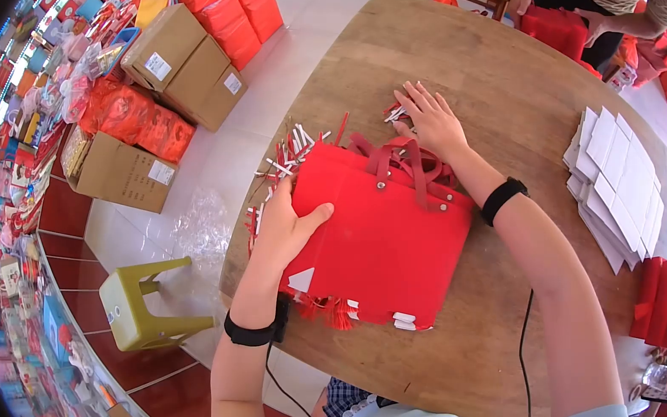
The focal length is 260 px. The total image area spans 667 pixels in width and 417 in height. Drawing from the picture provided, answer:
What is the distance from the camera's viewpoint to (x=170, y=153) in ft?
4.100

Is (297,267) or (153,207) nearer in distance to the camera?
(297,267)

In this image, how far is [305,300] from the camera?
0.348 m

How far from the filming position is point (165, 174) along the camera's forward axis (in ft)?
4.095

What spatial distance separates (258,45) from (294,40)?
0.960 feet

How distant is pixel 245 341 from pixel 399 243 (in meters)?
0.224

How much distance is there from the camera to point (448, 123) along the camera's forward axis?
13.37 inches

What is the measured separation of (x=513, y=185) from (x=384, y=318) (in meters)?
0.242

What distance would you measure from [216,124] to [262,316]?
131.8cm

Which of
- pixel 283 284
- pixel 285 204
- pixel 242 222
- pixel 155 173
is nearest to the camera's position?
pixel 285 204

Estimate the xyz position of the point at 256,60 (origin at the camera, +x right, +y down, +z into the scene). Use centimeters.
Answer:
(-49.5, -91.8, 139.0)

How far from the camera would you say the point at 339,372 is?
328mm

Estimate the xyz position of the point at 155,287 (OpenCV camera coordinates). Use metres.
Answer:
(-1.055, 0.450, 1.215)

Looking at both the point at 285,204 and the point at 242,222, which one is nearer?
the point at 285,204

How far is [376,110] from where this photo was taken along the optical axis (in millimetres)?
398

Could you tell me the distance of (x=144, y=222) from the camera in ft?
8.679

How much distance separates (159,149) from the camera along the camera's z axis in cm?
115.6

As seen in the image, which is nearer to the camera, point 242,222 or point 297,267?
point 297,267

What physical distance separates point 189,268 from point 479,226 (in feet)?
4.386

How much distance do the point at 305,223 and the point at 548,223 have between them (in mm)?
270

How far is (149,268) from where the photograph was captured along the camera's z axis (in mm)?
1130

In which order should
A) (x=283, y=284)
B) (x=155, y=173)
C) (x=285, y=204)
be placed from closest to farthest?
(x=285, y=204)
(x=283, y=284)
(x=155, y=173)

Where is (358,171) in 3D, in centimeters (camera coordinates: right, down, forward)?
(3.0, -4.5, 31.7)
